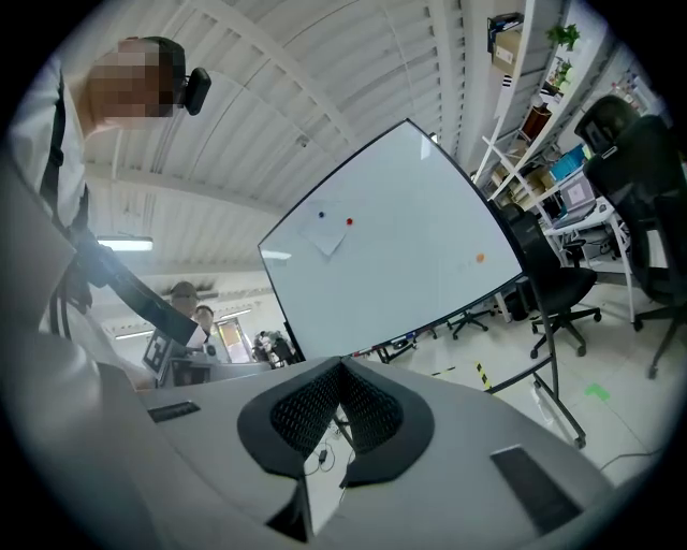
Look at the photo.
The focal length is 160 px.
**what is distance between the surface at 250,246 and the surface at 251,324
[A] 12.9 feet [B] 8.9 feet**
B

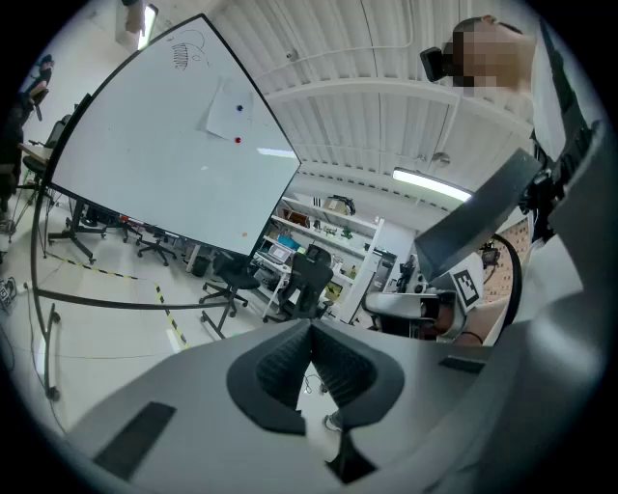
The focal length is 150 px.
**what is distance between the surface at 182,259 and the surface at 407,172
[A] 9.0 feet [B] 12.8 feet**
B

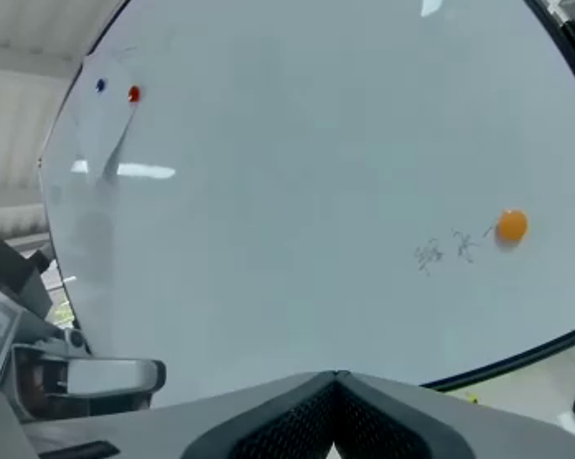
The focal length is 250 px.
**what is distance between the surface at 336,283 and the surface at 518,68
[A] 0.7 feet [B] 1.0 feet**
B

